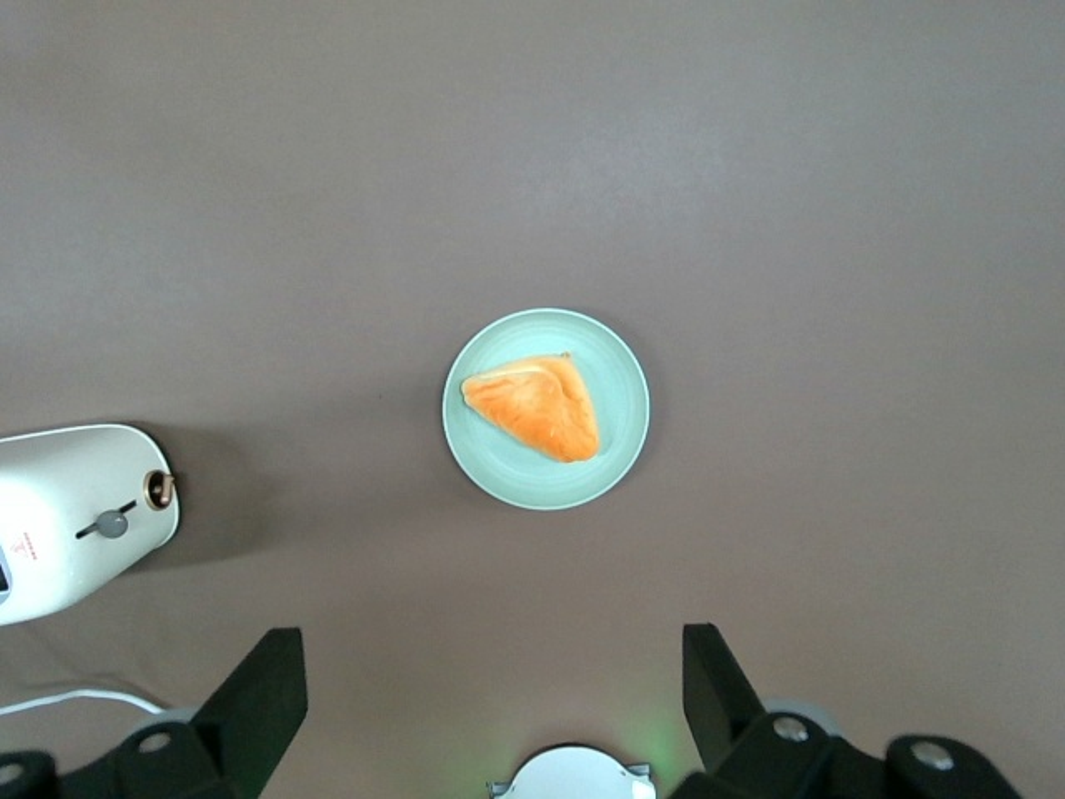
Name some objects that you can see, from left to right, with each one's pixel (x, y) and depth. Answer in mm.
1. white plastic appliance: [79, 506]; 519 mm
2. light green plate: [506, 470]; 642 mm
3. golden triangular pastry: [544, 403]; 593 mm

